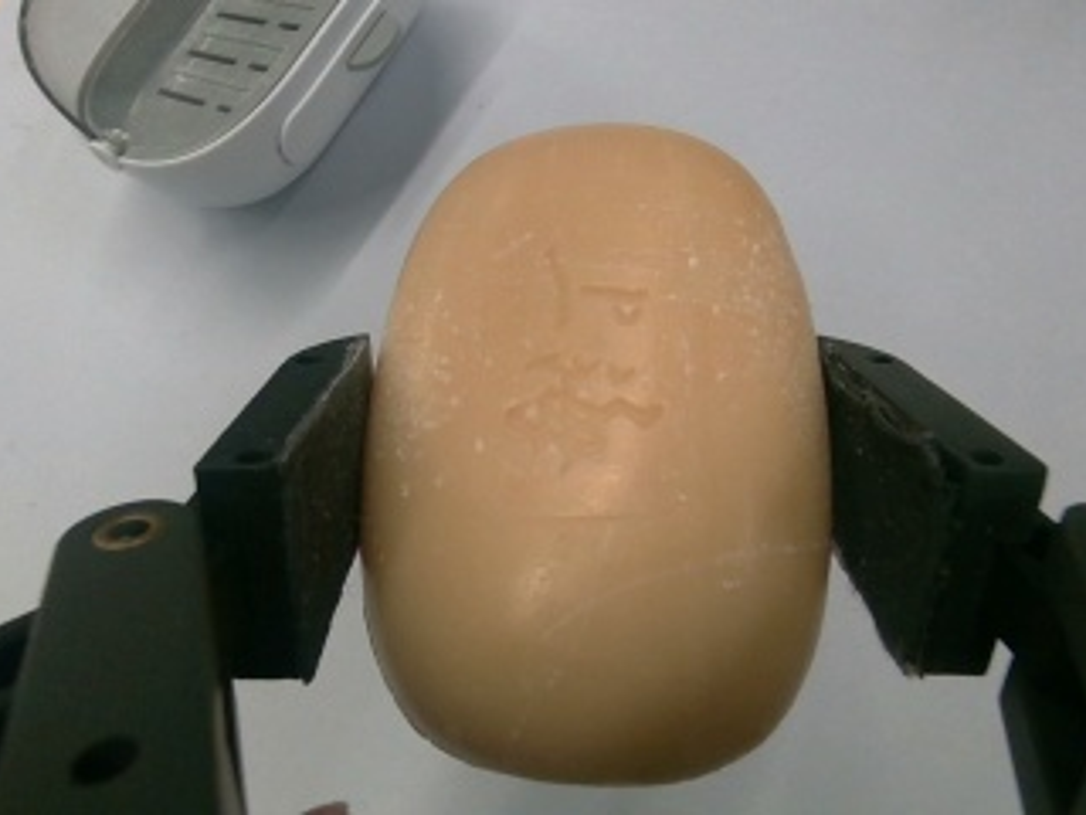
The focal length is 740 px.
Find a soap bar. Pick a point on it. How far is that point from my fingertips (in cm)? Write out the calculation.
Where the fingertips would meet: pixel (572, 376), depth ≈ 10.8 cm
Soap bar: pixel (595, 541), depth ≈ 7.9 cm
Forward = object depth - fingertip depth = 7.9 - 10.8 = -2.9 cm
Right of the fingertips ≈ 0.1 cm
Down from the fingertips ≈ 1.9 cm
Total distance = √(forward² + right² + down²) = √((-2.9)² + 0.1² + 1.9²) = 3.5 cm
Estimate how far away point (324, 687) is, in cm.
20.2
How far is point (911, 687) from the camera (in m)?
0.186
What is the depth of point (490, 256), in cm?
9.6
